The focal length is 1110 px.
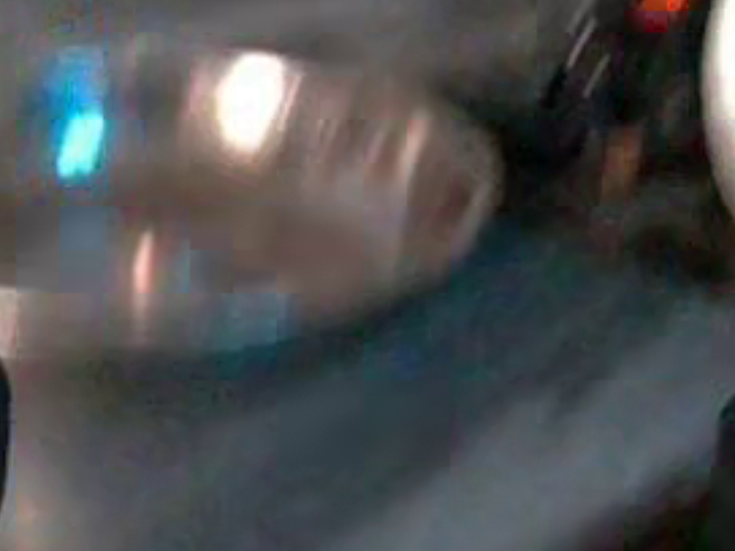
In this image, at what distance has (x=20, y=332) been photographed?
19.0 centimetres

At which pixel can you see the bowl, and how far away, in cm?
[139, 185], 28.8 cm

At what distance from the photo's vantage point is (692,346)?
251mm

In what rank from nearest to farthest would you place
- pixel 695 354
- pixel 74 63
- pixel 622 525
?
pixel 622 525, pixel 695 354, pixel 74 63

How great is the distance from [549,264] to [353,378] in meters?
0.074

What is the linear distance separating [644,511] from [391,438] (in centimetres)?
5.0

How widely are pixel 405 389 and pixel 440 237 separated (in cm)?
4.4

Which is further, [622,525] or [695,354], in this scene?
[695,354]

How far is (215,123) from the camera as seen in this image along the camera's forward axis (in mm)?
304

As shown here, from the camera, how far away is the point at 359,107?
0.985 feet

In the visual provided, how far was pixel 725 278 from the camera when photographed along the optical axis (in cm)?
28.1

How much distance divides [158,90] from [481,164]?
3.79 inches

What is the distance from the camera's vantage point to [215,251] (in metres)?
0.266

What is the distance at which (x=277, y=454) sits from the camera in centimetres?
20.4

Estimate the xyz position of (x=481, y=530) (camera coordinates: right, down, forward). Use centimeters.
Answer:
(1.9, 4.5, 19.2)

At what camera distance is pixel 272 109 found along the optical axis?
0.305 metres

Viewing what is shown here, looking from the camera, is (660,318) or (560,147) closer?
(660,318)

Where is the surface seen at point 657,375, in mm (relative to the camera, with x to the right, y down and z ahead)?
(62, 22, 240)
